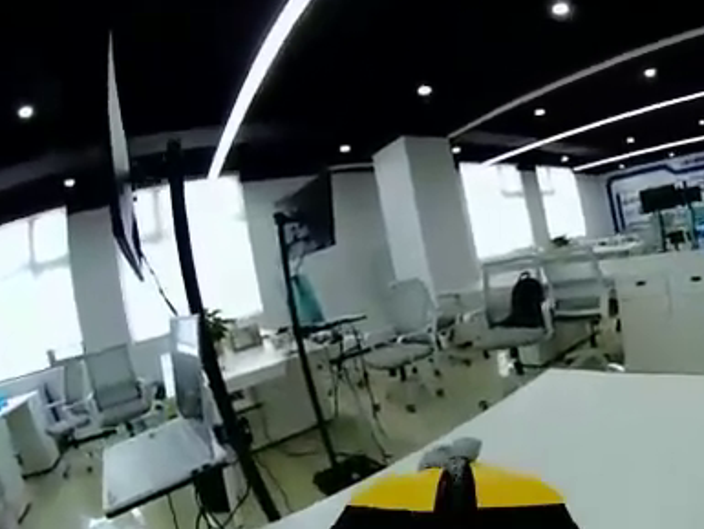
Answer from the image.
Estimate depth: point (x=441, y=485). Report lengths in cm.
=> About 8.7 cm.
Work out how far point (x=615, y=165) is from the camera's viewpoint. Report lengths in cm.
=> About 476.9 cm.
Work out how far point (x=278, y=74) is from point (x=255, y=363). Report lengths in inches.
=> About 98.9 in.
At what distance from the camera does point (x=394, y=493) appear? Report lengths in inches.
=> About 3.4 in.
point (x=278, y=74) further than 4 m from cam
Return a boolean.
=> False
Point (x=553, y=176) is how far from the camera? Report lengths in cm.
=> About 516.5 cm.
